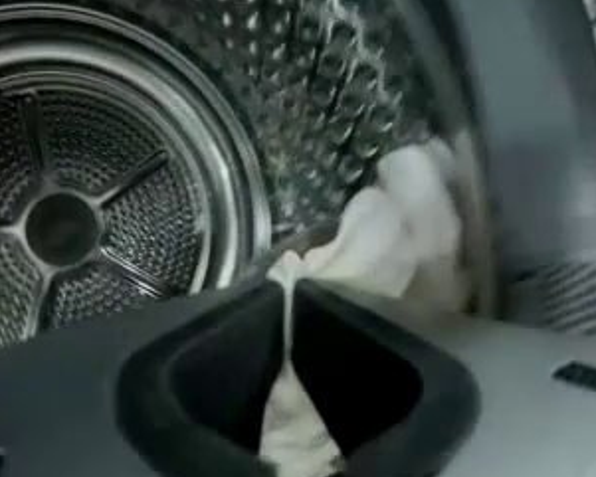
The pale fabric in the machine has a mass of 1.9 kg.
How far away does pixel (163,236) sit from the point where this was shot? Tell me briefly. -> The camera is 41 cm from pixel (163,236).
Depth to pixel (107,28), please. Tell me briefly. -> Roughly 29 cm.
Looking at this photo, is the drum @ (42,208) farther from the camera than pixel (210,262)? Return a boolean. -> false
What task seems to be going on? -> A gripper seems to be moving a pale cloth into or out of a laundry machine.
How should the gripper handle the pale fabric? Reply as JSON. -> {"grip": "pinch a fold firmly", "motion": "pull slowly and smoothly", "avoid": "snagging it on the rim"}
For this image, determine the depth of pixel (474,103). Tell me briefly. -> Looks like 16 cm.
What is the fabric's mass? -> 1.9 kg
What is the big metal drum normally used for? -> Tumbling laundry
